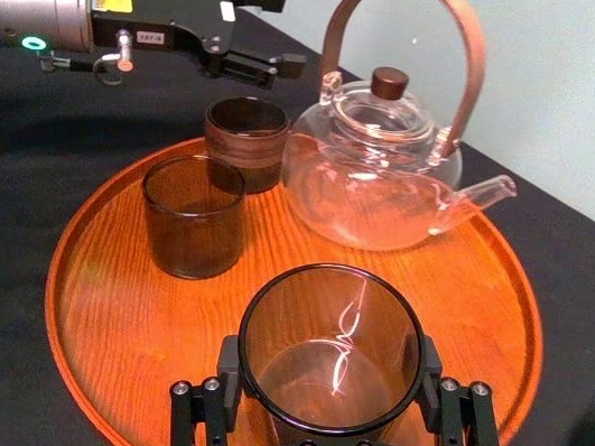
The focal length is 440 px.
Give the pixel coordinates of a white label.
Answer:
(150, 36)

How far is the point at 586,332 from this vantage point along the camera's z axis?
31.1 centimetres

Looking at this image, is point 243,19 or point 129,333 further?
point 243,19

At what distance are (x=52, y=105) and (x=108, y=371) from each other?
0.343m

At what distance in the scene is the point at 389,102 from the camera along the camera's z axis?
32.8 centimetres

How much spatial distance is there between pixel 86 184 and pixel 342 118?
0.224m

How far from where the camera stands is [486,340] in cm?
29.4

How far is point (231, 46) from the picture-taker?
326 mm

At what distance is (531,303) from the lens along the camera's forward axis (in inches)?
12.05

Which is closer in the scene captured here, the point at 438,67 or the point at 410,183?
the point at 410,183

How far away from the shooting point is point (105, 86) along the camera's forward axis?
0.519 meters

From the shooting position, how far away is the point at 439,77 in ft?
1.744

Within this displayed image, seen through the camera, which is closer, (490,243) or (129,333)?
(129,333)

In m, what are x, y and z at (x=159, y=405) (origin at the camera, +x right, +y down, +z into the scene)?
(-0.074, 0.098, 0.239)

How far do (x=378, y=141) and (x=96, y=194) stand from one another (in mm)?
221

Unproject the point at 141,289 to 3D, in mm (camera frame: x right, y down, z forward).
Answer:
(-103, 44, 296)

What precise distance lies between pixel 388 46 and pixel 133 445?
1.776ft

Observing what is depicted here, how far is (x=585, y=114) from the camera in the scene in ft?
1.348
